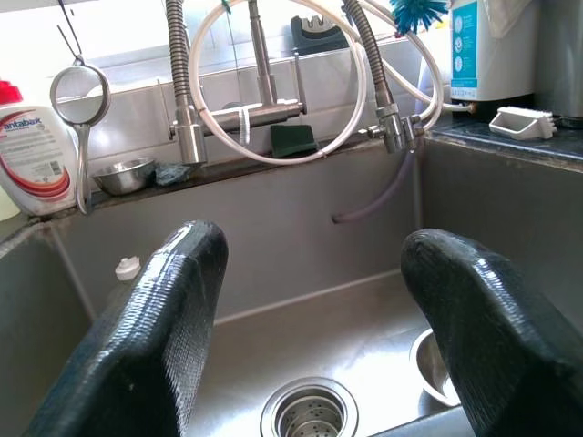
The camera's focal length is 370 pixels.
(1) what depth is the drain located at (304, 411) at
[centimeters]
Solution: 41.3 centimetres.
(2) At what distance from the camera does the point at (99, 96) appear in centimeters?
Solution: 47.1 centimetres.
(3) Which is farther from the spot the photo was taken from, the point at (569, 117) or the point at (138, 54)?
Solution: The point at (138, 54).
